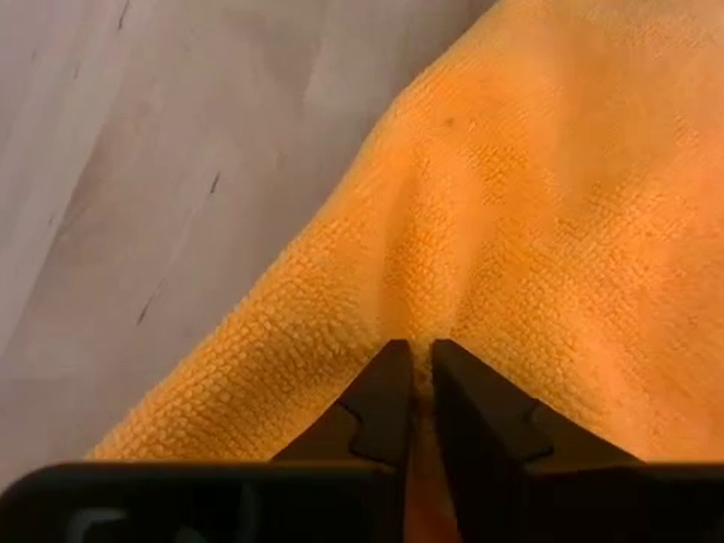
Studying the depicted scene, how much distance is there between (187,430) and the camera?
3.76 inches

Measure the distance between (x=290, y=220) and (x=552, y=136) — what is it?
7.3cm

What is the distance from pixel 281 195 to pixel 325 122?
24 mm

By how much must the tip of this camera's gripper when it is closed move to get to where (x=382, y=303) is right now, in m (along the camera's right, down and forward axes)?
(-0.010, -0.012, 0.001)

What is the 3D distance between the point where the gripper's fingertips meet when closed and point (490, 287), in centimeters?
2.2

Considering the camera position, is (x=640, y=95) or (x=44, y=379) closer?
(x=44, y=379)

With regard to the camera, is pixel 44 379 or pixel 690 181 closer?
pixel 44 379

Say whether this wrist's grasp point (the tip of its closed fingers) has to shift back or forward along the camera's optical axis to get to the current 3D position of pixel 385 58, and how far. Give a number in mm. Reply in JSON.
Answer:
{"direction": "forward", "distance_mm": 31}

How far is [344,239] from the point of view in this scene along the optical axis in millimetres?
111

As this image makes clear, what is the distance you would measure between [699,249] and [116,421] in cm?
14.5

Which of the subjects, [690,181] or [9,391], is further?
[690,181]

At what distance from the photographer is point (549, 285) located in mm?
113

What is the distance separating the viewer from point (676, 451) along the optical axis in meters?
0.111

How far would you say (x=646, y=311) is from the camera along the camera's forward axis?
0.117 metres

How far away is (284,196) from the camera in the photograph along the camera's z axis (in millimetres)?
123

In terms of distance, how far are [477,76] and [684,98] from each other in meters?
0.059

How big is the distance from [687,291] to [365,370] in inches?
3.49

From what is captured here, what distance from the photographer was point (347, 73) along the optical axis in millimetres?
137

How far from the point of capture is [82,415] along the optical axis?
10.3 cm

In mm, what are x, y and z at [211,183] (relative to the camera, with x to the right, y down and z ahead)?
(-37, -22, 122)

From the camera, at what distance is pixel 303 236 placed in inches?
4.37

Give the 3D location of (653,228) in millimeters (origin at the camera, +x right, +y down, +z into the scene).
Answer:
(74, -11, 122)

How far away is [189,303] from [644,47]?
14.1 centimetres

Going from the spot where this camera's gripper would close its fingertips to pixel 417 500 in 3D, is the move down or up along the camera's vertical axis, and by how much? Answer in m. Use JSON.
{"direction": "down", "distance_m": 0.027}

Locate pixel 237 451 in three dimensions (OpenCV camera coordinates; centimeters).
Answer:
(-2.5, 3.6, 9.8)
